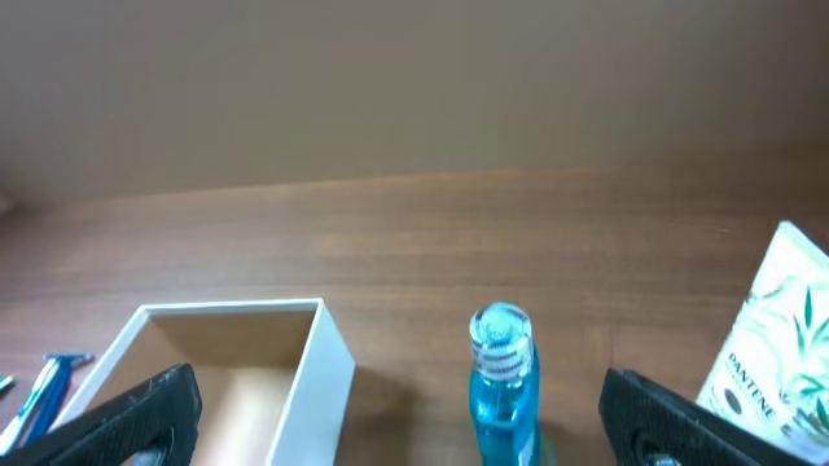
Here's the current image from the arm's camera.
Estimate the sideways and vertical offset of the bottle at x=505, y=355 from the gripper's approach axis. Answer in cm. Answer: Right: 4.6 cm, then down: 6.9 cm.
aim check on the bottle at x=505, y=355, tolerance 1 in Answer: no
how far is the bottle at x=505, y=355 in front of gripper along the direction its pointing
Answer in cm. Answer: Approx. 9.0 cm.
